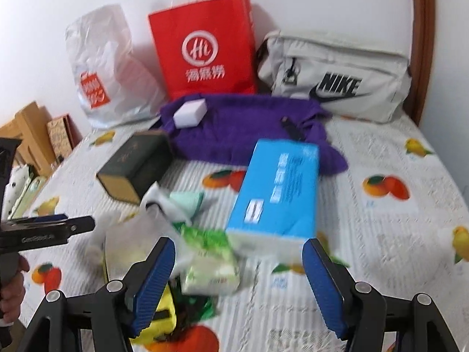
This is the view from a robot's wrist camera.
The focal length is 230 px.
[INFO] the blue tissue pack grip opening: 0.084m
[INFO] the blue tissue pack observed depth: 0.215m
